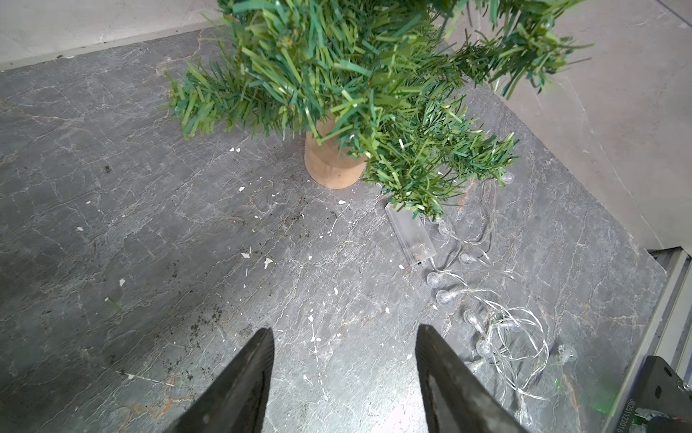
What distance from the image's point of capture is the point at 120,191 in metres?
0.259

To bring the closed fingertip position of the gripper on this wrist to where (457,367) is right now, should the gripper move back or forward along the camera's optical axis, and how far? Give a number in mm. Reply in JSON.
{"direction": "back", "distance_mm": 30}

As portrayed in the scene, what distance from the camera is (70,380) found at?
0.197 metres

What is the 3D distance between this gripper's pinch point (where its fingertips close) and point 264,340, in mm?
31

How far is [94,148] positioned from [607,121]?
2.444 ft

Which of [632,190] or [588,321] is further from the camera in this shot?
[632,190]

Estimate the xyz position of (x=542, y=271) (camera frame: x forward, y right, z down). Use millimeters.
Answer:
(330, 269, 82)

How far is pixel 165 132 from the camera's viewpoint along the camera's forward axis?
11.58 inches

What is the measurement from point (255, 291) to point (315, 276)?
0.205 feet

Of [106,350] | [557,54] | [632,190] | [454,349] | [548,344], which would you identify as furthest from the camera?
[632,190]

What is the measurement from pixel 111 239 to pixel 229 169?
0.129 m

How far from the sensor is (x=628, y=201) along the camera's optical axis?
0.431 metres

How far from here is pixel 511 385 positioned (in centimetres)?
26.6

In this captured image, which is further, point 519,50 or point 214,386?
point 519,50

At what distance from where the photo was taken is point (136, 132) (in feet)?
0.941

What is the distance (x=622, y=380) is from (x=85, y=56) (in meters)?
0.777

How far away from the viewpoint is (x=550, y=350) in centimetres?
29.1

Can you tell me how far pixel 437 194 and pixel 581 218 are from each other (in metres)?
0.393

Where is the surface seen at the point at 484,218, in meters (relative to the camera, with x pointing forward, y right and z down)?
(0.343, 0.198, 0.016)

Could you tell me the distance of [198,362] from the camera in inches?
8.60

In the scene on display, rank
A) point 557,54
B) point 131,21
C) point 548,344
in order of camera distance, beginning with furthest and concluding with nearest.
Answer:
point 131,21 → point 548,344 → point 557,54

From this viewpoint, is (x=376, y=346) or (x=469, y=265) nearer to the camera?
(x=376, y=346)

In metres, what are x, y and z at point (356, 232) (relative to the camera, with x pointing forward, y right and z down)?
(0.297, 0.014, 0.029)

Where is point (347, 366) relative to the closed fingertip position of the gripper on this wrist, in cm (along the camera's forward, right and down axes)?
(14.6, 0.2, 9.8)

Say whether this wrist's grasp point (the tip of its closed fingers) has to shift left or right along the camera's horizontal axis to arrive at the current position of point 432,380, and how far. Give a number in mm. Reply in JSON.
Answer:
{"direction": "right", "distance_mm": 27}

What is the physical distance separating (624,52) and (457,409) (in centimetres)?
56.4

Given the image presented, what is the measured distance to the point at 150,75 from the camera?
0.320 metres
